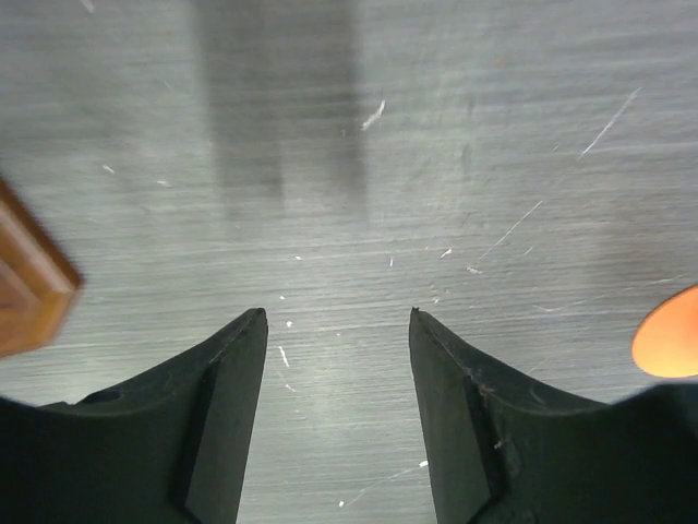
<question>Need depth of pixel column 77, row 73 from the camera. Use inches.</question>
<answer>5.9 inches.</answer>
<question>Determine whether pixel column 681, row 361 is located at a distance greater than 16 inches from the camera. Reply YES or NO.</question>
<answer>NO.</answer>
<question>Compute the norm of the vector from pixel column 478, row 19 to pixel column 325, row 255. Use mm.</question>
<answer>110 millimeters.</answer>
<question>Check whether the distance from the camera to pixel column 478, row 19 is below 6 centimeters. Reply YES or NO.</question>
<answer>NO.</answer>
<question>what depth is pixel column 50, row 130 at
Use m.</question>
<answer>0.161 meters.</answer>
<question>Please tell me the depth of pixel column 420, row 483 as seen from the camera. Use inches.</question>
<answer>12.6 inches.</answer>
